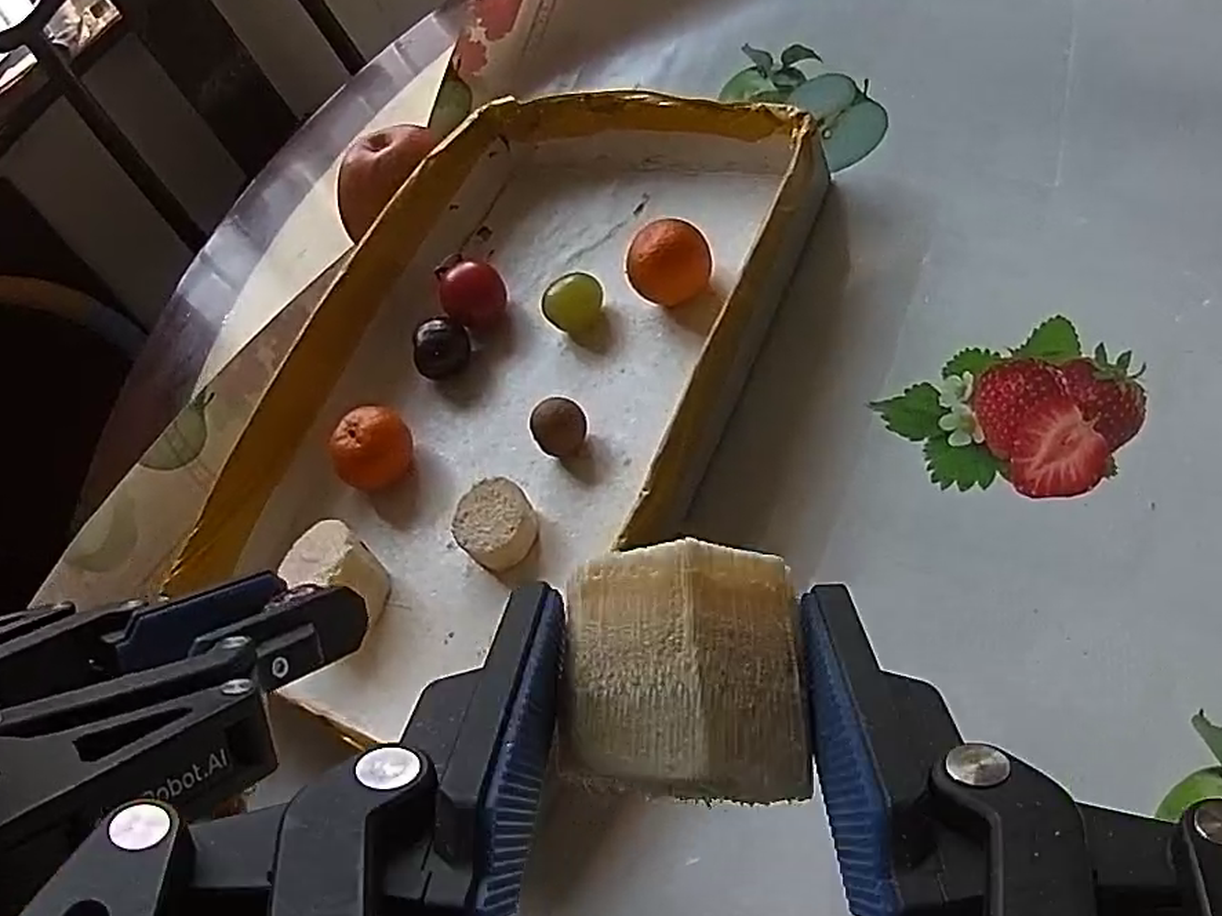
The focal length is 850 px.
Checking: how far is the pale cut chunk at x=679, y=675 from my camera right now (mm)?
about 102 millimeters
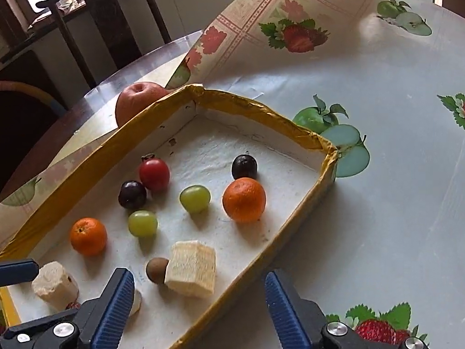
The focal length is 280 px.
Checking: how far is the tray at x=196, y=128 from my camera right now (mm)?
about 316 millimeters
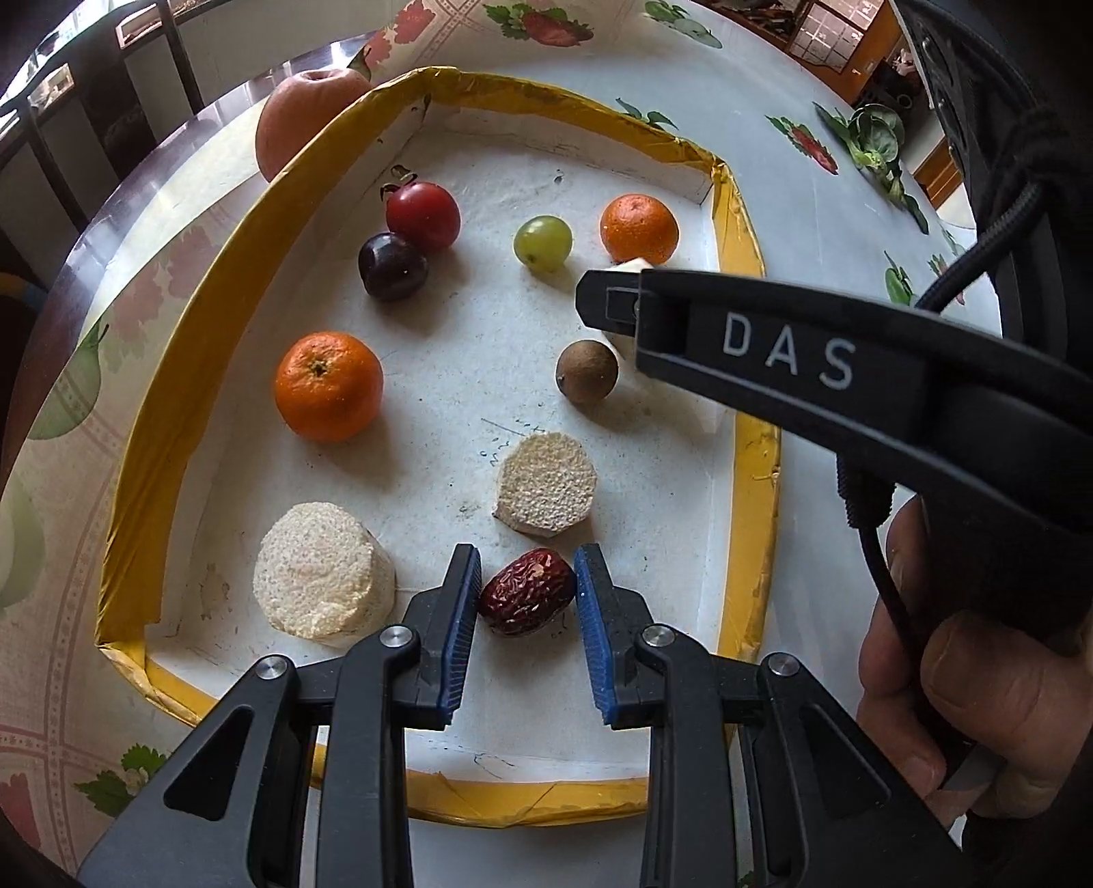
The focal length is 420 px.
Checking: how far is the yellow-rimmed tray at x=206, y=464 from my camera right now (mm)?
about 115 millimeters
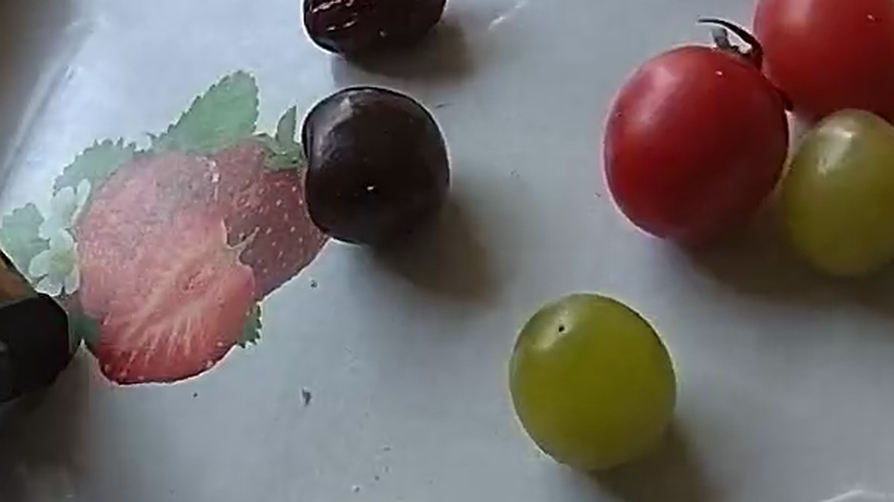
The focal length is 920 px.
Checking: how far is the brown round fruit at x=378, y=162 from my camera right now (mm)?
about 150 millimeters
